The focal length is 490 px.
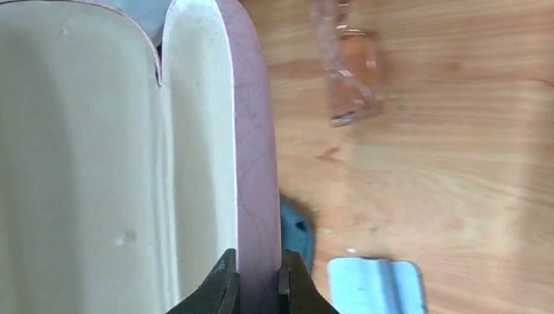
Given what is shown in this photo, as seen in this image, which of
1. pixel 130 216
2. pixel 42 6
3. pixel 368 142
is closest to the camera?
pixel 42 6

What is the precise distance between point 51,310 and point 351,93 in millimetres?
237

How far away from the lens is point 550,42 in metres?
0.241

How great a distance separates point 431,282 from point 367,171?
8.4 centimetres

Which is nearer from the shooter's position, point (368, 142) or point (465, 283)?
point (465, 283)

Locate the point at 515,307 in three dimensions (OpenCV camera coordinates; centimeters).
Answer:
(12.6, 8.0, 25.0)

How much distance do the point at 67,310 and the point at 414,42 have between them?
0.788 feet

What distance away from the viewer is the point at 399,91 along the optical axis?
0.312 m

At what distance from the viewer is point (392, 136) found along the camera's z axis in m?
0.316

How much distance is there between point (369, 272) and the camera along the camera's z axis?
0.326 meters

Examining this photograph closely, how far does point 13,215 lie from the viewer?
16.0 cm

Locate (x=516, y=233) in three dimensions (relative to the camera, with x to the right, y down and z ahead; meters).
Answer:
(0.126, 0.040, 0.251)

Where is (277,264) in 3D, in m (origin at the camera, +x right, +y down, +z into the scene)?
(0.000, 0.026, 0.116)

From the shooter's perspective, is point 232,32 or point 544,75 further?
point 544,75

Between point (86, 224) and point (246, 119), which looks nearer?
point (246, 119)

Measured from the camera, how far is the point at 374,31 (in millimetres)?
328

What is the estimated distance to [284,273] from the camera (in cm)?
11.6

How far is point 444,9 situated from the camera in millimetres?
288

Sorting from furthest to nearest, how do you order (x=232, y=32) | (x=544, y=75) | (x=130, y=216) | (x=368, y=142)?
1. (x=368, y=142)
2. (x=544, y=75)
3. (x=130, y=216)
4. (x=232, y=32)

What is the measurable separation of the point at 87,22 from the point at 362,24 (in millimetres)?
221

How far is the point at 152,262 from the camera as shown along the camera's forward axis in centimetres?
17.4

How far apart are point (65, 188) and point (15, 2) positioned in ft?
0.191

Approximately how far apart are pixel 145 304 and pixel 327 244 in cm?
20.3
